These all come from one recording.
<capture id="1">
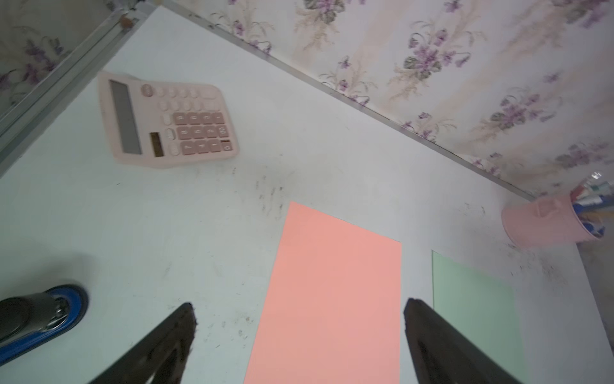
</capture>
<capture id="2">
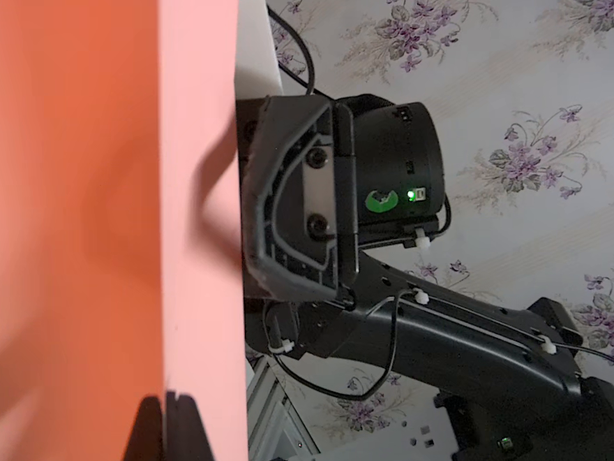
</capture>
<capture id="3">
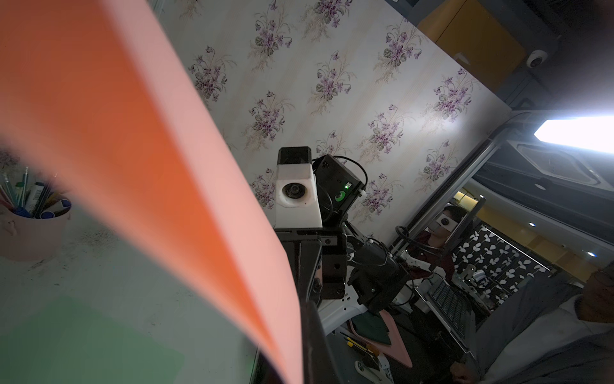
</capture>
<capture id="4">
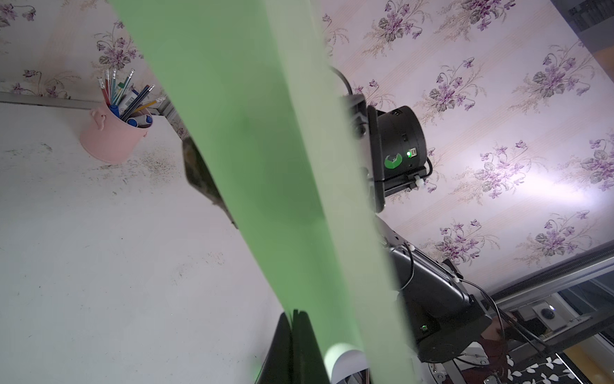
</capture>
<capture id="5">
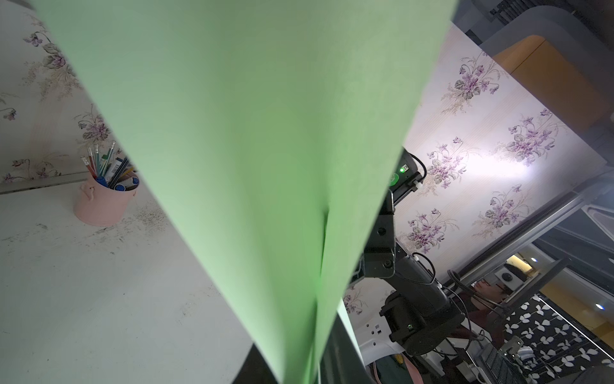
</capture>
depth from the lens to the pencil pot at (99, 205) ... 49 centimetres.
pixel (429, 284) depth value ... 35 centimetres.
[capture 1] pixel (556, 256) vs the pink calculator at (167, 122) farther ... Pixel (556, 256).
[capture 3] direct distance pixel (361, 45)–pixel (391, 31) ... 9 centimetres.
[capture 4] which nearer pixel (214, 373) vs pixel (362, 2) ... Pixel (214, 373).
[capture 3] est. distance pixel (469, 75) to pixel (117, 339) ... 109 centimetres.
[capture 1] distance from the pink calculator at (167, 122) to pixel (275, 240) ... 21 centimetres.
